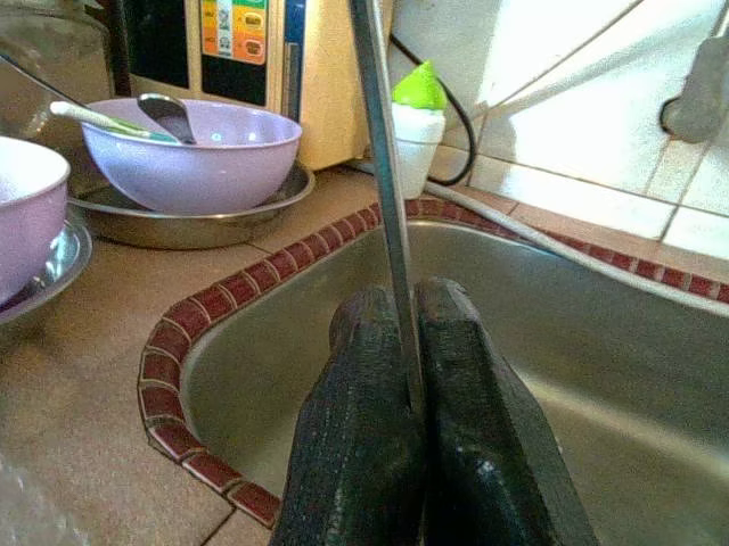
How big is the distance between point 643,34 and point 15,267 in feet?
1.517

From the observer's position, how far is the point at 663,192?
41.3 centimetres

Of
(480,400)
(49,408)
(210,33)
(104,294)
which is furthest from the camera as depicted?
(210,33)

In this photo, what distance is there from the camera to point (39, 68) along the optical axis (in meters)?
0.342

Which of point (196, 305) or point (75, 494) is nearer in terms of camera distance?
point (75, 494)

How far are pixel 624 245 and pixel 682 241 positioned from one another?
0.060 metres

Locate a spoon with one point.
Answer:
(392, 200)

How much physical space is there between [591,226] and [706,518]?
252 millimetres

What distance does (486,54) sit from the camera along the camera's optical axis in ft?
1.444

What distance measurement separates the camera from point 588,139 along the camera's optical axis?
0.426m

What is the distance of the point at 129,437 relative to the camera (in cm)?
15.8

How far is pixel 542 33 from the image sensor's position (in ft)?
1.354

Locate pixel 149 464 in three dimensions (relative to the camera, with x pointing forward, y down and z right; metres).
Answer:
(0.150, 0.065, -0.070)

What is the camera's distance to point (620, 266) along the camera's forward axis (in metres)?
0.372

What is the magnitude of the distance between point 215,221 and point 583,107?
0.349m

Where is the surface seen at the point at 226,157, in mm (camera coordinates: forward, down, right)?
(267, -64, -80)

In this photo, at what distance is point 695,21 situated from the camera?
362 millimetres
